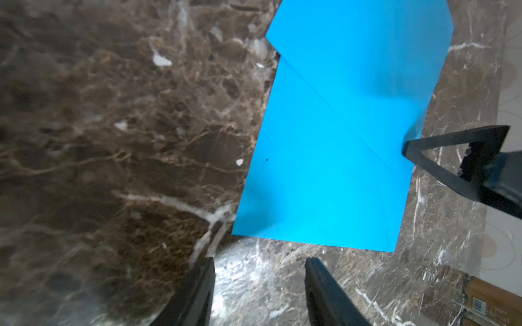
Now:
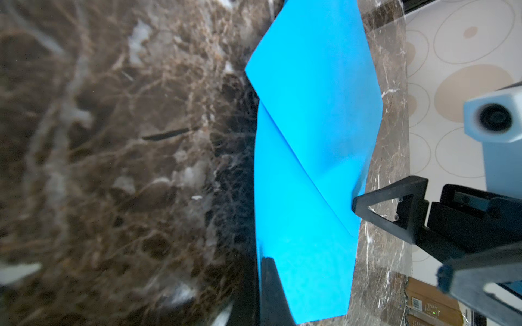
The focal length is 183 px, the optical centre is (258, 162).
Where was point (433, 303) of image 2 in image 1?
[502, 308]
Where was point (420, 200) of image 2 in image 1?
[494, 150]
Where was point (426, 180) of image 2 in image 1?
[506, 127]
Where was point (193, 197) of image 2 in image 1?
[257, 63]
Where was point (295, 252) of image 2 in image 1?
[335, 156]
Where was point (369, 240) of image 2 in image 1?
[421, 200]
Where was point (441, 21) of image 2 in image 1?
out of view
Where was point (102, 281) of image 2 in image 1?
[199, 91]
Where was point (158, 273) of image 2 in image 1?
[230, 106]
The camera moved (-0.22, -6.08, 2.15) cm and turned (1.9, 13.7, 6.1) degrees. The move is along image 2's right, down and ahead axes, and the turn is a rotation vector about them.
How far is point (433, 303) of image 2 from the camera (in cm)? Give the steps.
Match in image 1: (502, 308)
Lens distortion: small, but non-square pixels can throw off triangulation
Depth by eye ≈ 34.1 cm
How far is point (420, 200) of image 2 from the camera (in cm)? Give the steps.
Match in image 1: (494, 150)
Lens distortion: small
Corrected for the turn = (494, 150) rotated by (-1.9, -13.7, -6.1) degrees = (402, 140)
Parallax in y = 140 − 200 = -60 px
Pixels from centre = 140 − 162 = -22 px
Depth = (focal length × move down − pixels from centre × move ahead) ÷ parallax = (183 × (-6.08) − (-22) × 2.15) ÷ (-60) = (-1112.64 − (-47.3)) ÷ (-60) = -1065.34 ÷ (-60) = 17.8 cm
